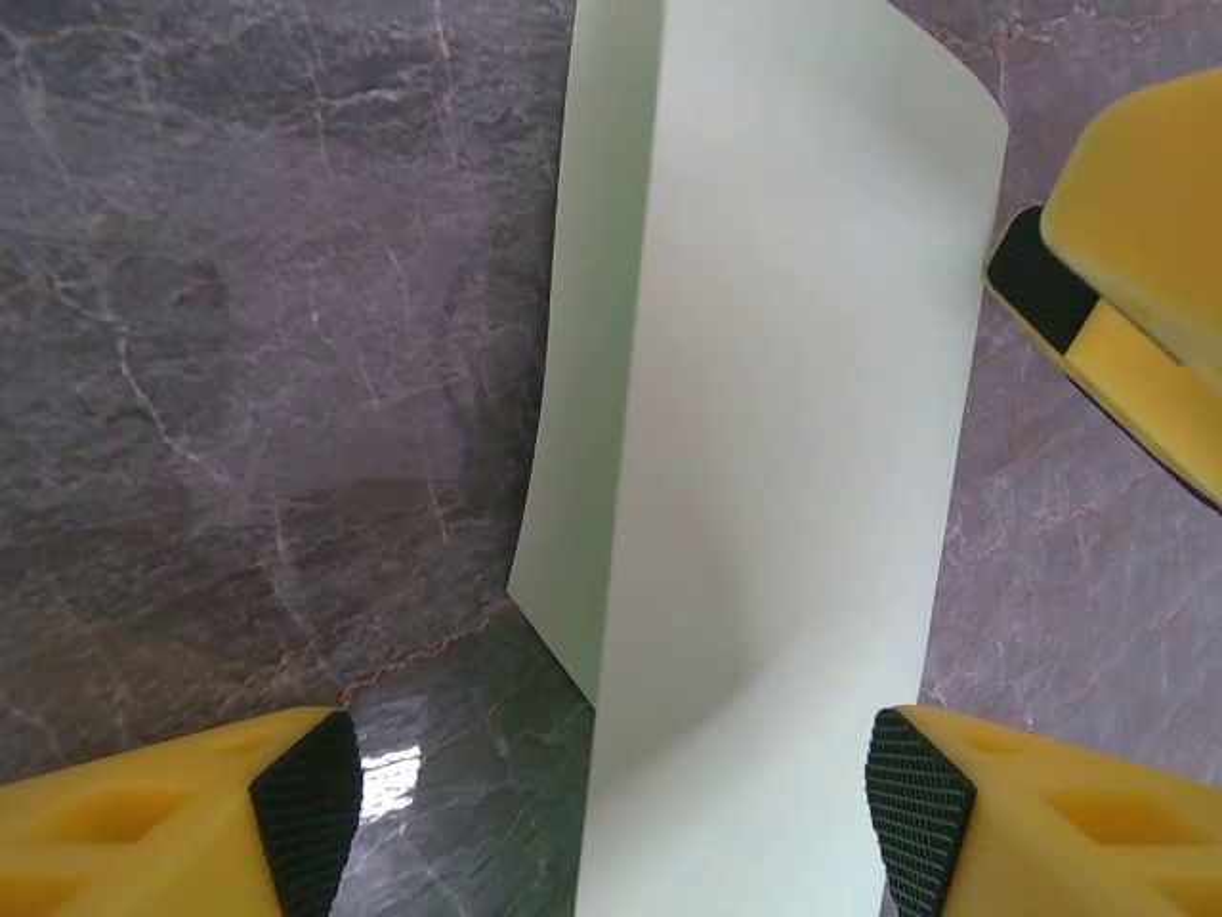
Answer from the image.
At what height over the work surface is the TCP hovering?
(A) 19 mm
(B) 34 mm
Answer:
(A) 19 mm
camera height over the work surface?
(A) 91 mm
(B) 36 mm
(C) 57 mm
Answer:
(A) 91 mm
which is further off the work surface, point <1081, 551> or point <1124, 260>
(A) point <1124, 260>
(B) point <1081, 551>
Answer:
(A) point <1124, 260>
